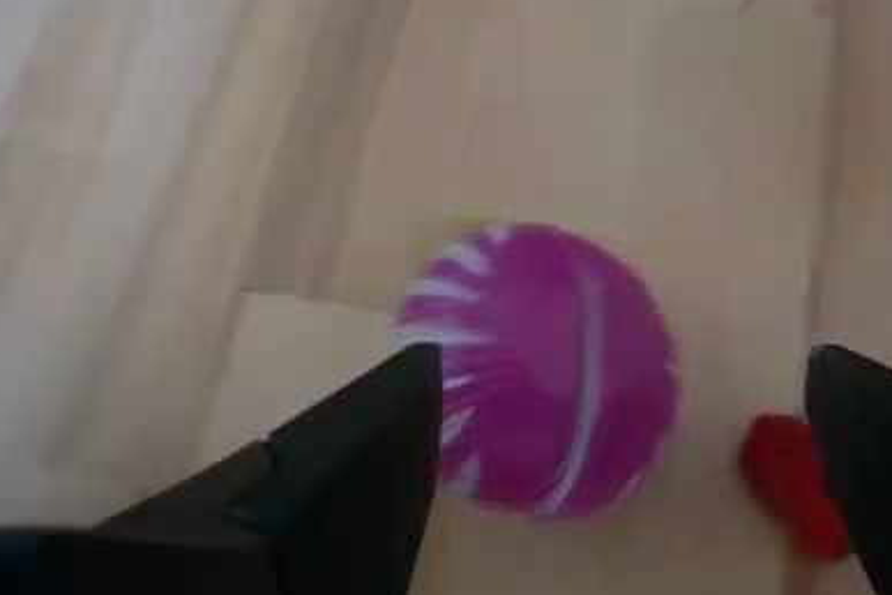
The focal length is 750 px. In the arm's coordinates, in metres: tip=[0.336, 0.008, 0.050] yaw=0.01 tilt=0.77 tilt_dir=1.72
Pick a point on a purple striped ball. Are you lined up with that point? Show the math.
Purple striped ball: pixel (542, 370)
Where the gripper would land if lowered straight down: (634, 417)
Error right in the picture ≈ -0.015 m
Error up in the picture ≈ 0.006 m
Picture right, in the arm's axes = (cos(yaw), sin(yaw)) = (cos(0.01), sin(0.01)) = (1.000, 0.010)
Picture up, in the arm's axes = (-sin(yaw), cos(yaw)) = (-0.010, 1.000)
Move = error right × picture right + error up × picture up = -0.015 × (1.000, 0.010) + 0.006 × (-0.010, 1.000) = (-0.015, 0.006) m
New position = tip + move = (0.336, 0.008) + (-0.015, 0.006) = (0.321, 0.014) m
Distance to move = √((-0.015)² + 0.006²) = 0.016 m
Lined up (within 0.02 m)? 0.016 < 0.02, so yes
